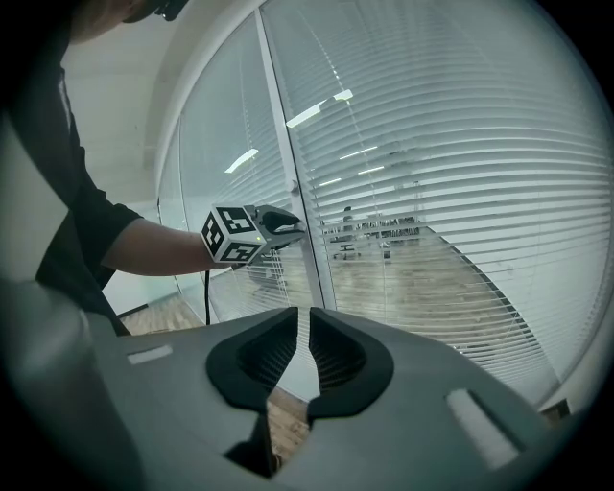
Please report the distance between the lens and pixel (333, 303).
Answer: It's roughly 15.0in from the lens.
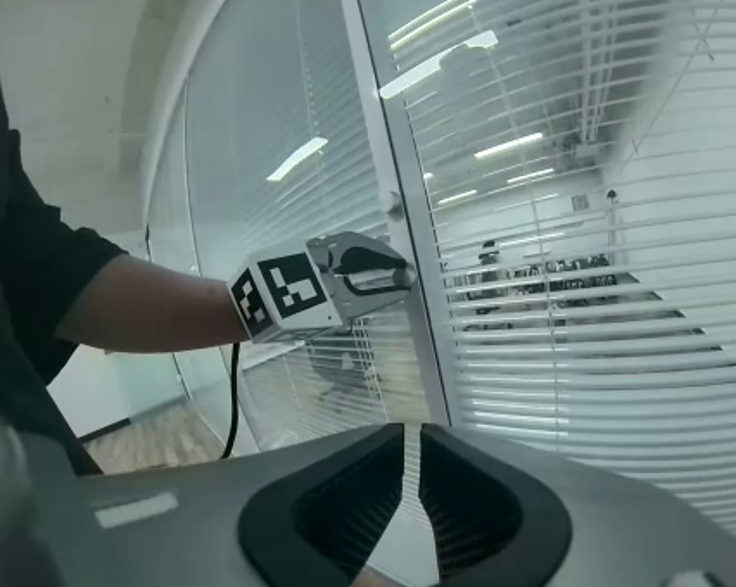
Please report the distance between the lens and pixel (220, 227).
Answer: It's roughly 30.0in from the lens.
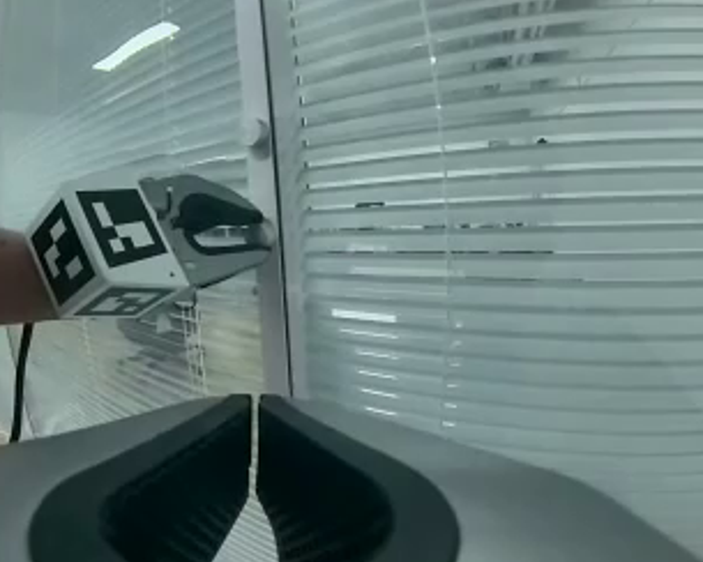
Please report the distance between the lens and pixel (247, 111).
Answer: It's roughly 12.4in from the lens.
